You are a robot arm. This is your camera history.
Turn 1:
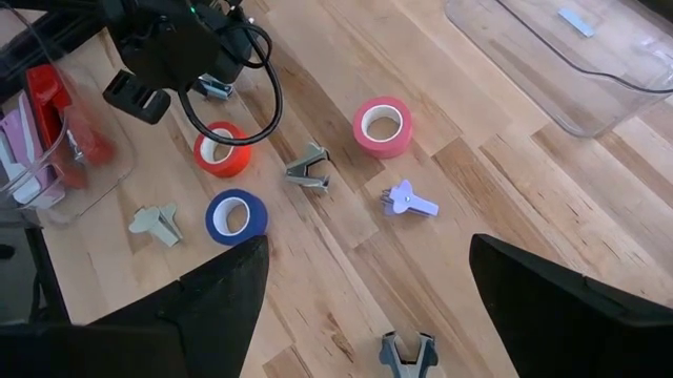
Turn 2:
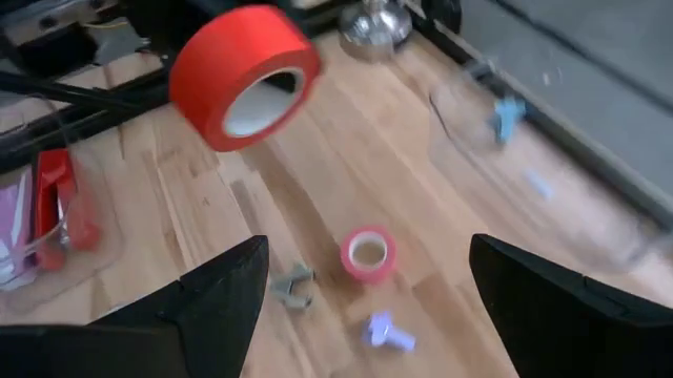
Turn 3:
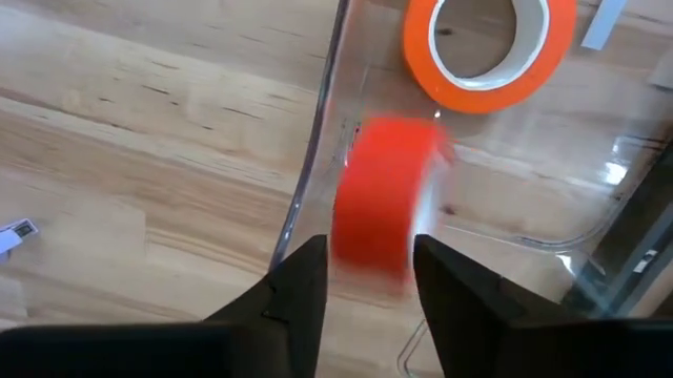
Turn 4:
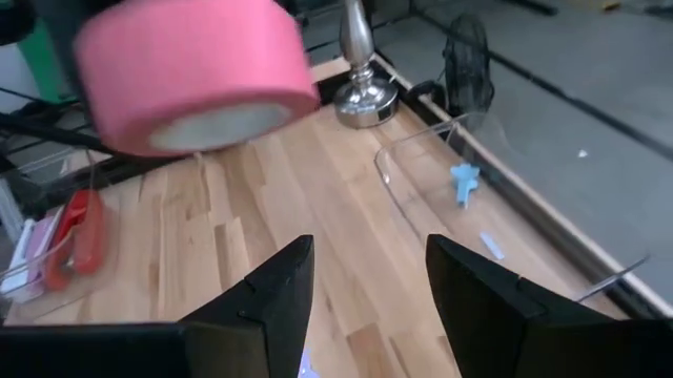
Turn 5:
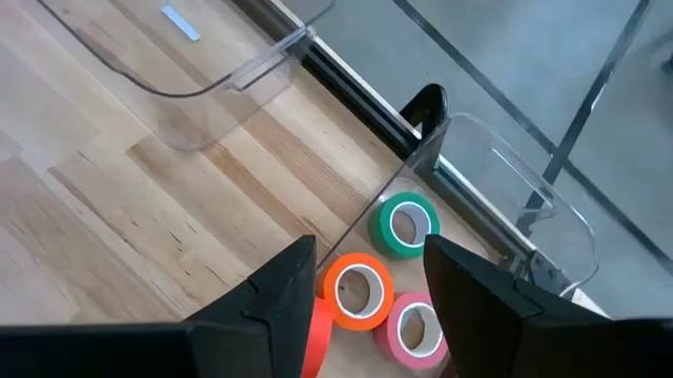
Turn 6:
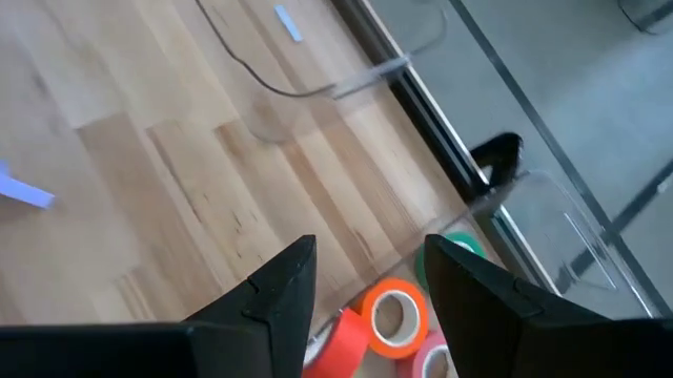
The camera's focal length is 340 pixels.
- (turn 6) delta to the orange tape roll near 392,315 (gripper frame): Right by 3.3 cm, down by 15.3 cm, forward by 14.5 cm.
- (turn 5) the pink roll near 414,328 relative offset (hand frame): Right by 5.3 cm, down by 16.4 cm, forward by 14.1 cm.
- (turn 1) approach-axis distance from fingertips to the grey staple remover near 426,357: 12.9 cm.
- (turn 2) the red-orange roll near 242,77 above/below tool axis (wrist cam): Up by 5.1 cm.
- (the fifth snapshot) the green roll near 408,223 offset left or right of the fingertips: Right by 5.1 cm.
